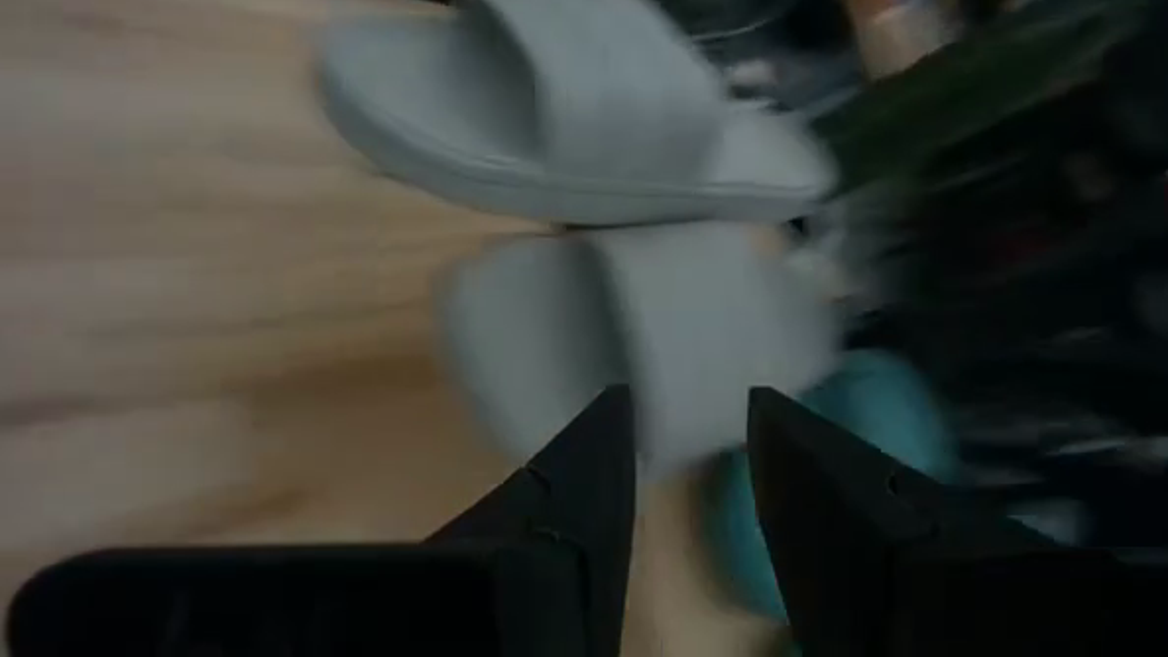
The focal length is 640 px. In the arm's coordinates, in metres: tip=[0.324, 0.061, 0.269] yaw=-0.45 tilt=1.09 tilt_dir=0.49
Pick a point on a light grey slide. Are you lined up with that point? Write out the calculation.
Light grey slide: pixel (539, 105)
Going straight down, the gripper lands at: (181, 538)
Error right in the picture ≈ 0.027 m
Error up in the picture ≈ 0.145 m
Picture right, in the arm's axes = (cos(yaw), sin(yaw)) = (cos(-0.45), sin(-0.45)) = (0.900, -0.435)
Picture up, in the arm's axes = (-sin(yaw), cos(yaw)) = (0.435, 0.900)
Move = error right * picture right + error up * picture up = 0.027 * (0.900, -0.435) + 0.145 * (0.435, 0.900) = (0.087, 0.119) m
Target = tip + move = (0.324, 0.061) + (0.087, 0.119) = (0.411, 0.180) m
Length of the move = sqrt(0.087^2 + 0.119^2) = 0.147 m
Lined up (within 0.02 m)? 0.147 >= 0.02, so no
